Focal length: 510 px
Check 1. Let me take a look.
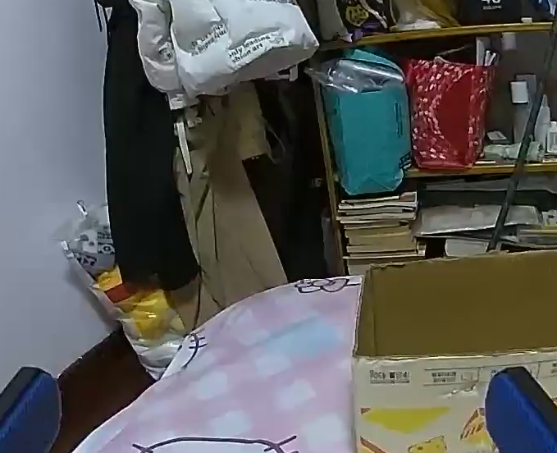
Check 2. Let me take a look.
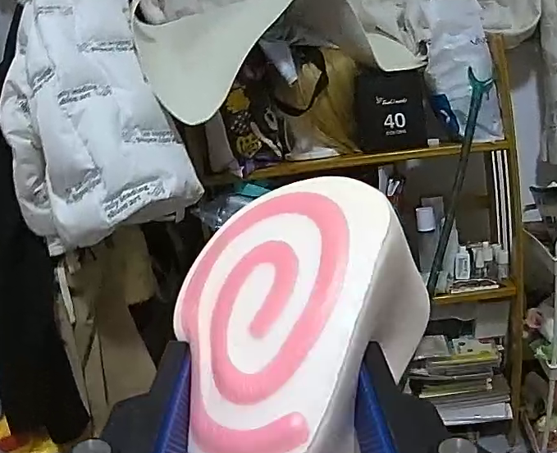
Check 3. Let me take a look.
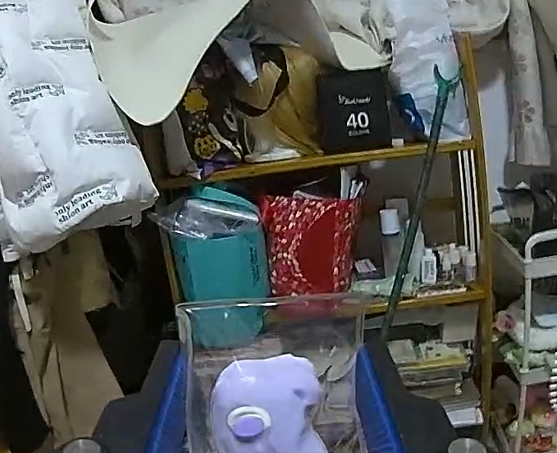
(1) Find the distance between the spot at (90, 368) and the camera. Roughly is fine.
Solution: 1020 millimetres
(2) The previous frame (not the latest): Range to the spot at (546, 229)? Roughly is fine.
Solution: 1003 millimetres
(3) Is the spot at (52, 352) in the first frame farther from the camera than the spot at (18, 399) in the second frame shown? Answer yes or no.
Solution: yes
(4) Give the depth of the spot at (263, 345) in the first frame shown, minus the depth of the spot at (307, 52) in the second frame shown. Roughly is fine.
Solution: -497 millimetres
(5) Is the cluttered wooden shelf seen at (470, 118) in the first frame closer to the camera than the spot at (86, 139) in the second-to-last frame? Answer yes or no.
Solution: no
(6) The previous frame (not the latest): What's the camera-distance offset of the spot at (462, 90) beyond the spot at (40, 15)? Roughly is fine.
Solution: 169 millimetres
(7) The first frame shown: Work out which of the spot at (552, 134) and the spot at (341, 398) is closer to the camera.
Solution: the spot at (341, 398)
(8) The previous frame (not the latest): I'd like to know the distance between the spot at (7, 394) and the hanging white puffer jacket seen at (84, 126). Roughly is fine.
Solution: 606 millimetres
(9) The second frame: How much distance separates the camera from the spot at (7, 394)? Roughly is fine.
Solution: 931 millimetres
